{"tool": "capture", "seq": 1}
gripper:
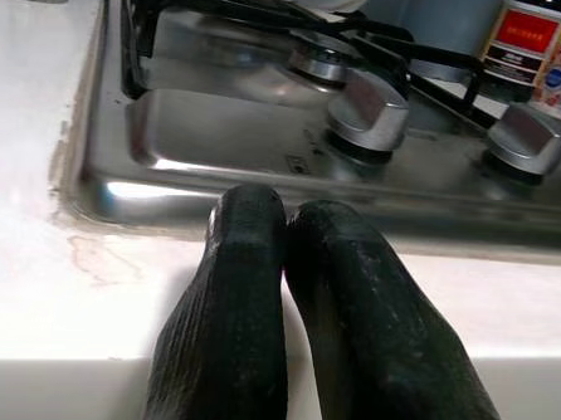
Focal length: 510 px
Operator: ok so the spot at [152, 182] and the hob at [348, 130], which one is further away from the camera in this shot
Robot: The hob at [348, 130].
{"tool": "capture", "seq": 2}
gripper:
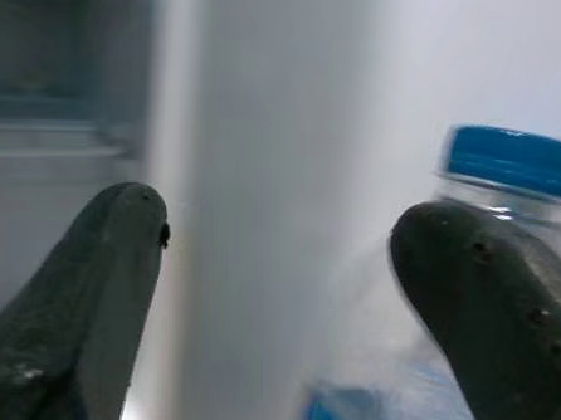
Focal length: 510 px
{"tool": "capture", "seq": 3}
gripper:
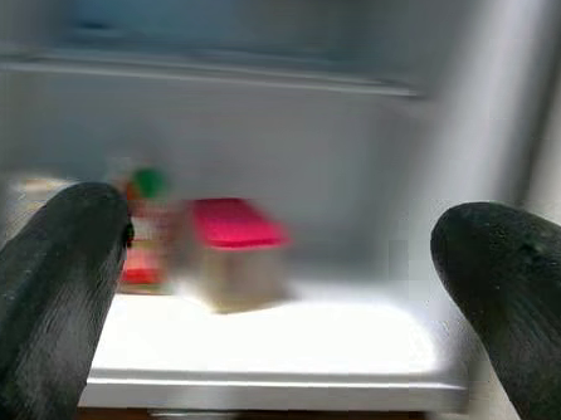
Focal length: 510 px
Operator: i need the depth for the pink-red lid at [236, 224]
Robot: 42.1 cm.
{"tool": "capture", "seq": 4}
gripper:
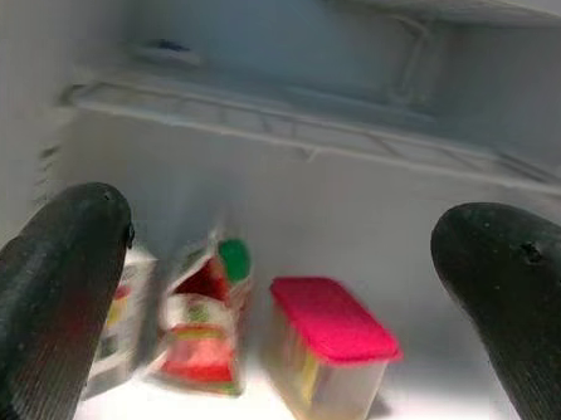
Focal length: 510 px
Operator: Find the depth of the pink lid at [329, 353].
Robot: 32.1 cm.
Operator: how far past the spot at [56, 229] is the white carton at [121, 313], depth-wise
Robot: 23.0 cm.
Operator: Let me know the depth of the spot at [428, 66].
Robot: 51.2 cm.
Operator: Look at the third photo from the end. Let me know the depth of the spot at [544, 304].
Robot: 6.7 cm.
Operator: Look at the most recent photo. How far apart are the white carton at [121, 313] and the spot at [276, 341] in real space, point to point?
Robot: 11.4 cm.
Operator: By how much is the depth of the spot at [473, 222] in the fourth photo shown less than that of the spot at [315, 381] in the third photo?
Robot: 27.7 cm.
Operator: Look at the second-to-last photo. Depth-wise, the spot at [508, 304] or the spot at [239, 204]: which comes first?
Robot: The spot at [508, 304].
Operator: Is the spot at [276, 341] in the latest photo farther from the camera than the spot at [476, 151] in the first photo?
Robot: Yes.
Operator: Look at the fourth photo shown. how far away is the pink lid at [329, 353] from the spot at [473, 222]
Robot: 24.5 cm.
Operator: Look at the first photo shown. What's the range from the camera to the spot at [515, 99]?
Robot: 52.0 cm.
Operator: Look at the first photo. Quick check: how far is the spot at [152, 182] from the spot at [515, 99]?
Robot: 47.3 cm.
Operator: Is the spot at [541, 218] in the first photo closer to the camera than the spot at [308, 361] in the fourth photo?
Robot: Yes.
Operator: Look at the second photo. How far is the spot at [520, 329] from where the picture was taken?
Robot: 6.9 cm.
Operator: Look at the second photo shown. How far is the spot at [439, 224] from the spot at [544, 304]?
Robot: 2.5 cm.
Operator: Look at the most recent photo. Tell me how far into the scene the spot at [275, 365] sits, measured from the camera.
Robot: 36.6 cm.
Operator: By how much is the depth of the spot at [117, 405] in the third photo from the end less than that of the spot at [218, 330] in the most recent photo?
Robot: 26.1 cm.
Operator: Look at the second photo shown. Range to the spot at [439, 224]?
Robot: 8.9 cm.
